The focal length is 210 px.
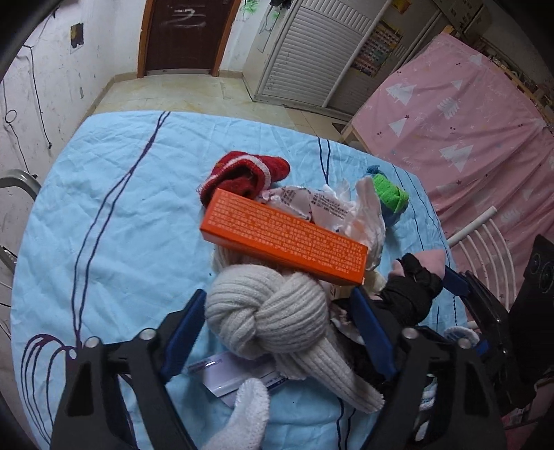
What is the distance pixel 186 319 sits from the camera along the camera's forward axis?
0.080 meters

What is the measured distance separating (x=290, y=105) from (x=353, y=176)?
195.1 centimetres

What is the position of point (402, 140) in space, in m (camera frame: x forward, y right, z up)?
(1.183, 0.863, 0.659)

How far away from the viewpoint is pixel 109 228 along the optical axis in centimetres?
12.5

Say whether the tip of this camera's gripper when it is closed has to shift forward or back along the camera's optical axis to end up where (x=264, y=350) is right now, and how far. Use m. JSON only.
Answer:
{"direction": "back", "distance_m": 0.034}

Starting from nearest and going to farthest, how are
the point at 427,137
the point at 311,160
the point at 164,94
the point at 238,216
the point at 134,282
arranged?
the point at 238,216
the point at 134,282
the point at 311,160
the point at 427,137
the point at 164,94

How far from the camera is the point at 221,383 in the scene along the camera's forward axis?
0.093m

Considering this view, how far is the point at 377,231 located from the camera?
0.401 ft

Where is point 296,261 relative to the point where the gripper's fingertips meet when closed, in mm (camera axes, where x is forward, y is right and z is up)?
(-31, 9, 23)

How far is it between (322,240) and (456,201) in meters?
1.377

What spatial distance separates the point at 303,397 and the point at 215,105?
1882 millimetres

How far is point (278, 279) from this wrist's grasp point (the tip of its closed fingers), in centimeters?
4.0

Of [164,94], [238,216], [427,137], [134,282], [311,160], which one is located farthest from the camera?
[164,94]

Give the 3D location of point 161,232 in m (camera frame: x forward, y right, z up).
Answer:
(0.143, -0.087, 0.003)

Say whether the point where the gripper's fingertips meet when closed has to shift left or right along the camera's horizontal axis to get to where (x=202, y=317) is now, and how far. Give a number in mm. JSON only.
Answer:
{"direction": "left", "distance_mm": 39}

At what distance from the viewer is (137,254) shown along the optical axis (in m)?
0.127

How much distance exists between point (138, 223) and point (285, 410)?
0.569 feet

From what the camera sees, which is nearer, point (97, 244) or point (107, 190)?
point (97, 244)

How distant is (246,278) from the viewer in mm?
90

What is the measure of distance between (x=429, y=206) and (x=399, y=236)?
6.26 inches

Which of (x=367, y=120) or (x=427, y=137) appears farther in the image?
(x=367, y=120)

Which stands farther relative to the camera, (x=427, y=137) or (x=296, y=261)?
(x=427, y=137)

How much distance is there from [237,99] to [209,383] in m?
2.050

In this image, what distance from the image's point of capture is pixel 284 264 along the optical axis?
0.100 m

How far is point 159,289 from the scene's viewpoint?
12.4cm

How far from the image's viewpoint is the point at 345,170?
263 mm

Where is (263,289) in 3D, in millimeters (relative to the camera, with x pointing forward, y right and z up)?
(89, -6, -23)
